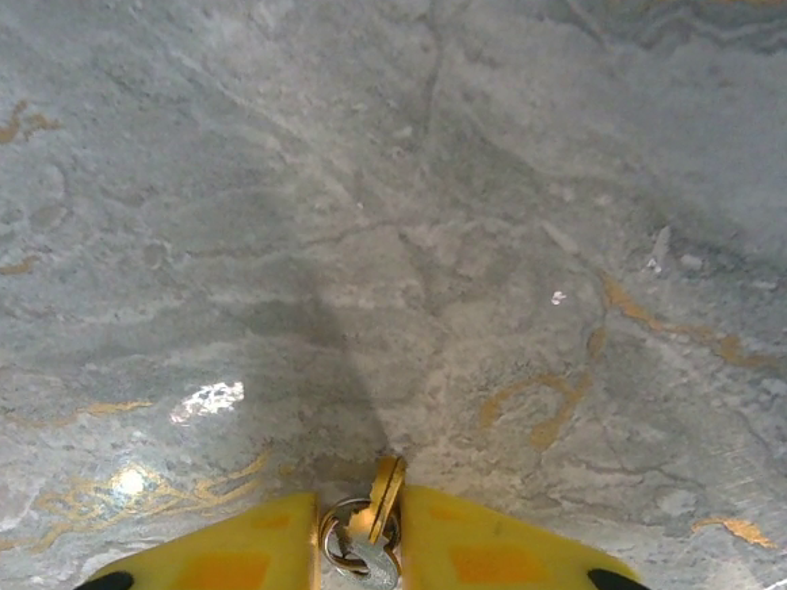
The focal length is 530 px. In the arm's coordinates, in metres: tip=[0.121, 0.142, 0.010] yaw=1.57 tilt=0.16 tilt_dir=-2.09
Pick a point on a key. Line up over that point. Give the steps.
Key: at (369, 535)
Going straight down, the gripper lands at: (361, 516)
Error right in the picture ≈ 0.001 m
Error up in the picture ≈ -0.002 m
Picture right, in the arm's axes = (cos(yaw), sin(yaw)) = (cos(1.57), sin(1.57)) = (0.001, 1.000)
Picture up, in the arm's axes = (-sin(yaw), cos(yaw)) = (-1.000, 0.001)
Move = error right · picture right + error up · picture up = 0.001 · (0.001, 1.000) + (-0.002) · (-1.000, 0.001) = (0.002, 0.001) m
Goal = tip + move = (0.121, 0.142) + (0.002, 0.001) = (0.123, 0.143) m
Length of the move = √(0.002² + 0.001²) = 0.002 m
Lined up before the move (within 0.02 m)? 0.002 < 0.02, so yes
